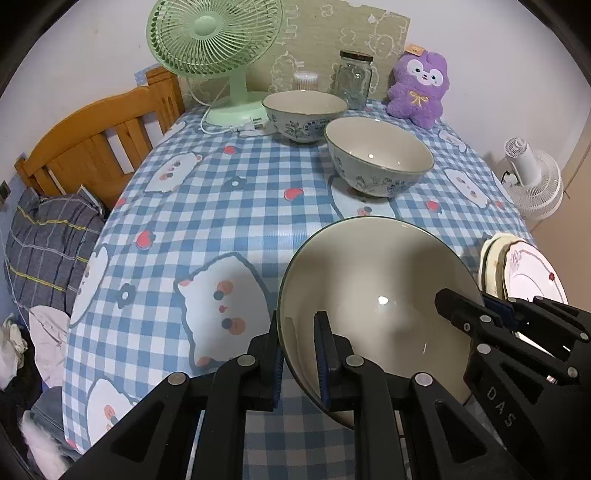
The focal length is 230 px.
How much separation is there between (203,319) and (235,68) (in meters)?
0.376

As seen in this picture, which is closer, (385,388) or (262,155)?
(385,388)

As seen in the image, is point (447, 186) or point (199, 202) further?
point (447, 186)

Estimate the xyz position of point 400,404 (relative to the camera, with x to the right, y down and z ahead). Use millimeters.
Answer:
(38, 58, 59)

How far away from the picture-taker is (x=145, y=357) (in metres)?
0.147

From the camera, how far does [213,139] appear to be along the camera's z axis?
1.140ft

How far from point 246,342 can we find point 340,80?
0.500 meters

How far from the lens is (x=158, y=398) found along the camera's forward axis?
5.0 cm

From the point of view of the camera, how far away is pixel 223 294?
7.41 inches

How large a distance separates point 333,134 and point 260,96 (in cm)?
30.1

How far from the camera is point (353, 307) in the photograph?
15.1 centimetres

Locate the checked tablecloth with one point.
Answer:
(207,207)

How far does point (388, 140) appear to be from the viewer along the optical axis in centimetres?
26.0

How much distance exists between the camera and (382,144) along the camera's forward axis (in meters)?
0.264

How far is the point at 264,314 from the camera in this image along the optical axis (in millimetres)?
179

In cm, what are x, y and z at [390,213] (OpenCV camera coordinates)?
(11.1, -3.2, 25.1)

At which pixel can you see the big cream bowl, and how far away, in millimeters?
(373, 295), 155 millimeters

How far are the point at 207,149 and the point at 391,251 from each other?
0.315 m
